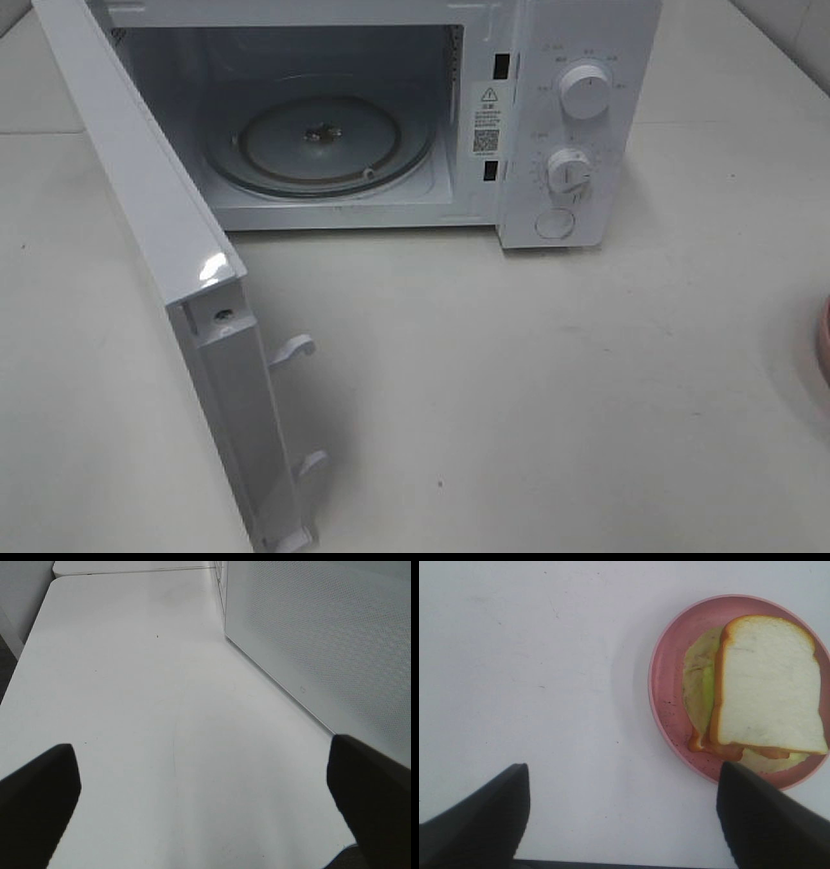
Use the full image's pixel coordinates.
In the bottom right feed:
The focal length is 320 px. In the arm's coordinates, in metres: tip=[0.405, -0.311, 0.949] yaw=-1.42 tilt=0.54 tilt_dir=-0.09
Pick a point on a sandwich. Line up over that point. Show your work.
Sandwich: at (765, 690)
Spot straight below the gripper: (589, 765)
Gap right in the image ≈ 0.162 m
Gap up in the image ≈ 0.074 m
Image right, in the arm's axes = (cos(yaw), sin(yaw)) = (cos(-1.42), sin(-1.42)) = (0.150, -0.989)
Image up, in the arm's axes = (-sin(yaw), cos(yaw)) = (0.989, 0.150)
Move = gap right × image right + gap up × image up = 0.162 × (0.150, -0.989) + 0.074 × (0.989, 0.150) = (0.097, -0.149) m
New position = tip + move = (0.405, -0.311) + (0.097, -0.149) = (0.502, -0.460) m
Distance to move = √(0.097² + (-0.149)²) = 0.178 m
Lined up before the move (within 0.02 m)? 0.178 ≥ 0.02, so no
